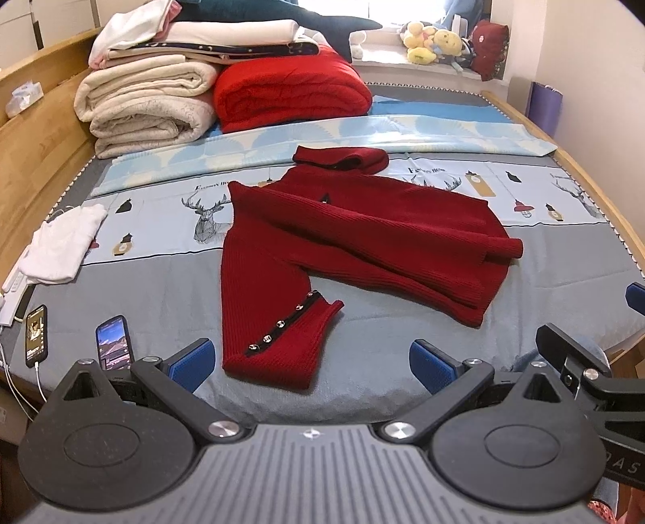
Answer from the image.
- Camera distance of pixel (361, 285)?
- 549 mm.
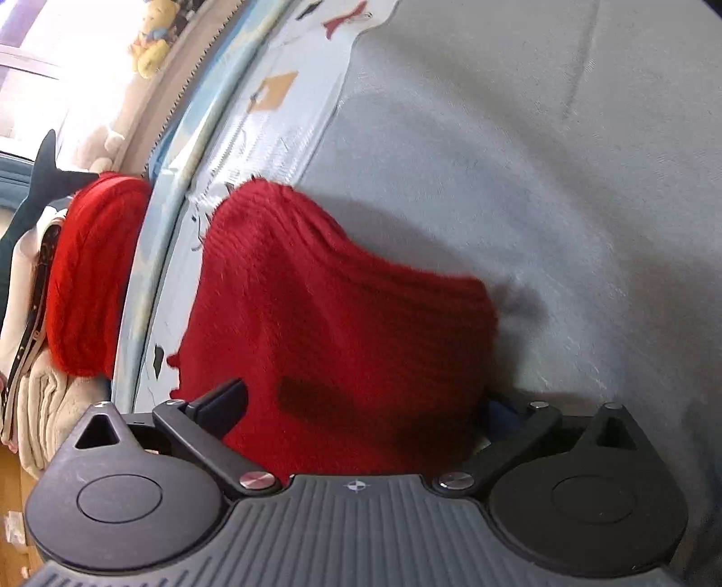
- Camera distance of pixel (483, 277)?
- 148 mm.
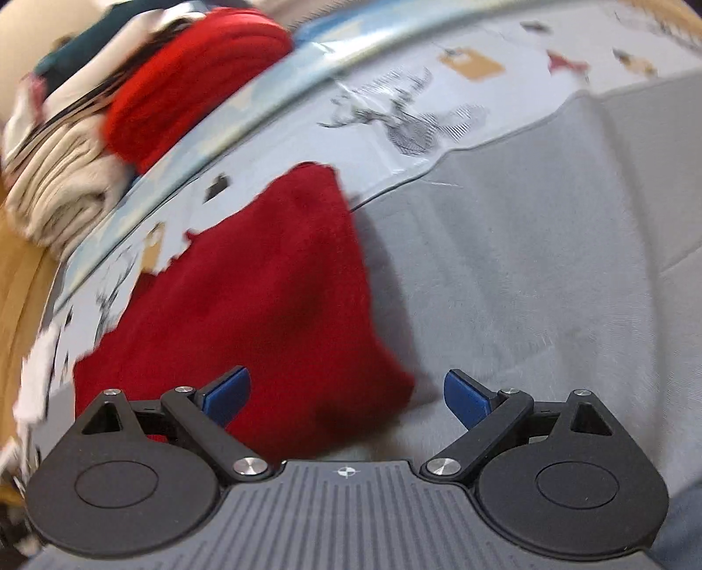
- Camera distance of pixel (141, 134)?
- 700 mm.
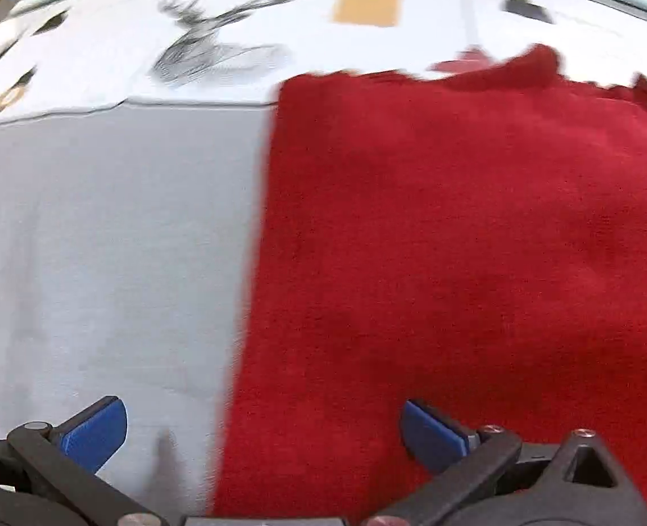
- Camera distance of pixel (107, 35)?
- 392 mm.
